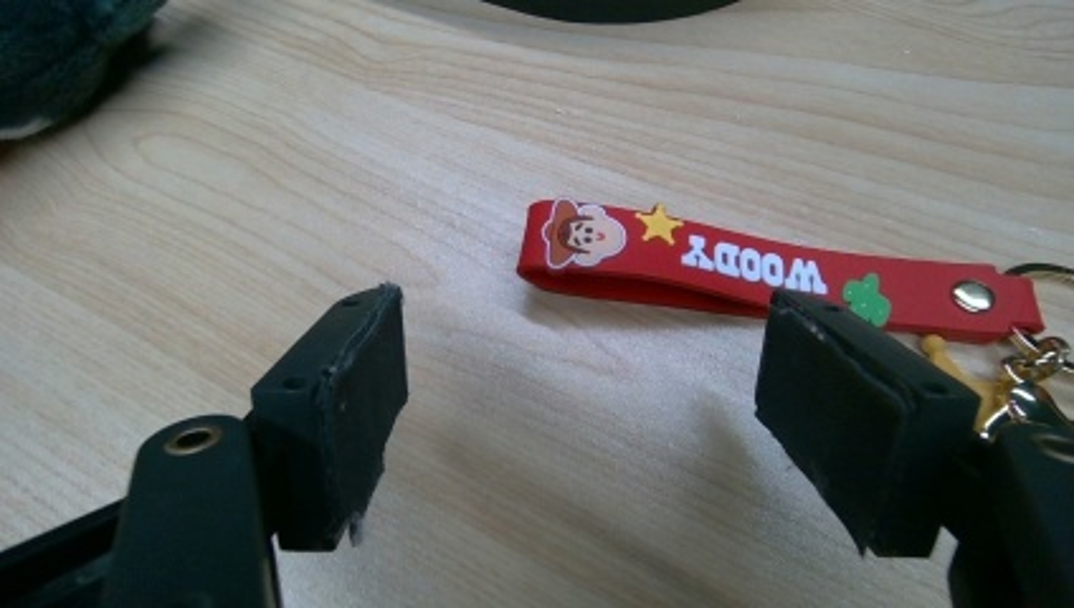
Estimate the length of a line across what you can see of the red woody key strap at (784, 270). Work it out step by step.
True size ≈ 10.6 cm
Opposite edges: (526, 239), (1034, 301)
Size in pixels = √((1034 − 526)² + (301 − 239)²) = 512 px
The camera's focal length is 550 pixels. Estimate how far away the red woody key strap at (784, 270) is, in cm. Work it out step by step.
Depth = focal length × true size ÷ size in pixels = 550 × 10.6 ÷ 512 = 11.4 cm
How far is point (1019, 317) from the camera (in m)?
0.112
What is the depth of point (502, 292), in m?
0.129
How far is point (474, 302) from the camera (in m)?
0.128
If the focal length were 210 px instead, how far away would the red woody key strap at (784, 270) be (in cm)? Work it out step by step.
Depth = focal length × true size ÷ size in pixels = 210 × 10.6 ÷ 512 = 4.3 cm
